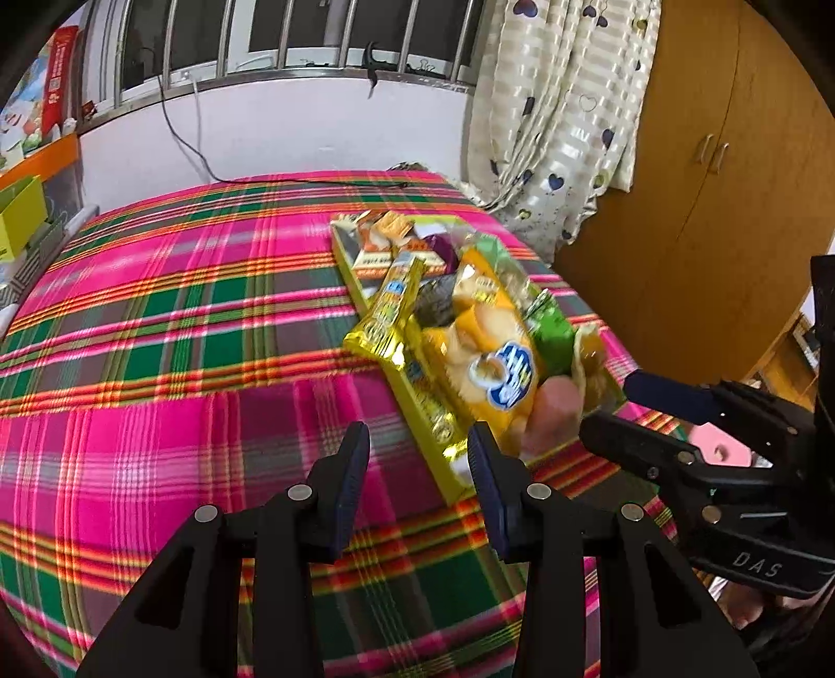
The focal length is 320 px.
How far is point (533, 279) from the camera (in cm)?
35.3
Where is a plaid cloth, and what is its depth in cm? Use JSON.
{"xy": [204, 307], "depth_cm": 23.8}
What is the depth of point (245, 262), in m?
0.290
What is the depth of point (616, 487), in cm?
18.4
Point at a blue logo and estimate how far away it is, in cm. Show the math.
Pixel: (517, 361)
Opposite edges: (507, 410), (516, 343)
Apparent span = sqrt((516 - 507)**2 + (410 - 343)**2) = 68 px
Actual span ~ 3.6 cm
Distance from the camera = focal length * actual span / apparent span = 320 * 3.6 / 68 = 16.9 cm
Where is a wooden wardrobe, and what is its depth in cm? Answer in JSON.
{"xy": [665, 262], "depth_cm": 68.7}
